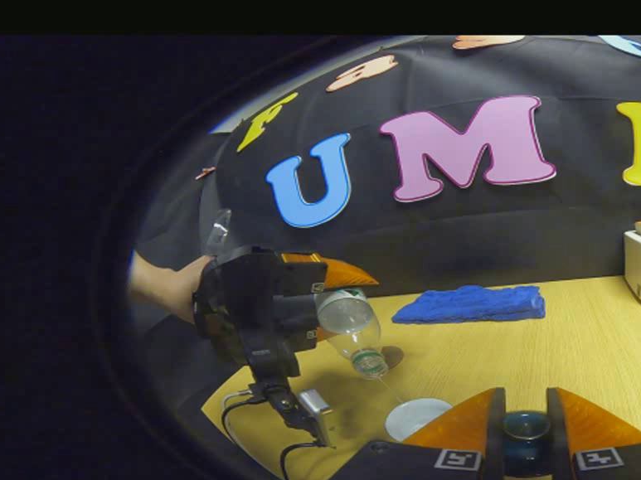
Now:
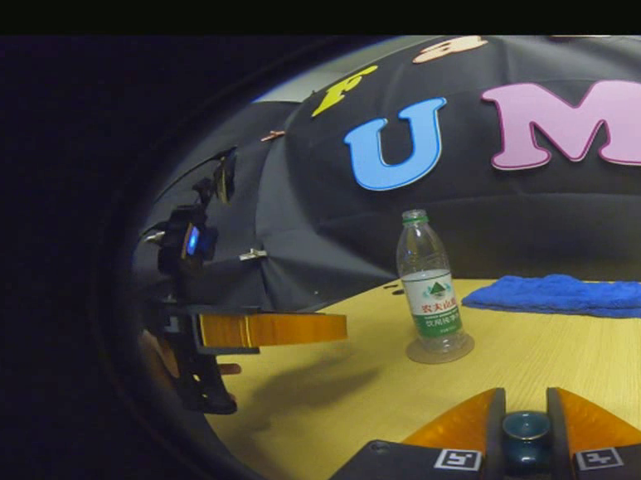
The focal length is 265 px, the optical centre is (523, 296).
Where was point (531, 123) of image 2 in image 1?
[423, 155]
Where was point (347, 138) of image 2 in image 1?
[268, 177]
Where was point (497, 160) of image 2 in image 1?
[398, 193]
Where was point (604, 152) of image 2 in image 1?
[488, 175]
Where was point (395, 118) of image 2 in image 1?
[308, 156]
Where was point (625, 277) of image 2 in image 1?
[525, 280]
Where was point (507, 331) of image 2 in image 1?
[424, 344]
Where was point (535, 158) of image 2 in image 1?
[429, 189]
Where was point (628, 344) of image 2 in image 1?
[515, 345]
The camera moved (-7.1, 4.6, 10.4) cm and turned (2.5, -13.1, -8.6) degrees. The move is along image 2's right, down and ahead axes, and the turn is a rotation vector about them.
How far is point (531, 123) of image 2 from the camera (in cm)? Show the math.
Same point in image 1: (423, 155)
Lens distortion: too large to triangulate
Depth by eye ≈ 46.8 cm
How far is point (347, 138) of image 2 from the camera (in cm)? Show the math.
Same point in image 1: (268, 177)
Lens distortion: too large to triangulate
Depth by eye ≈ 57.0 cm
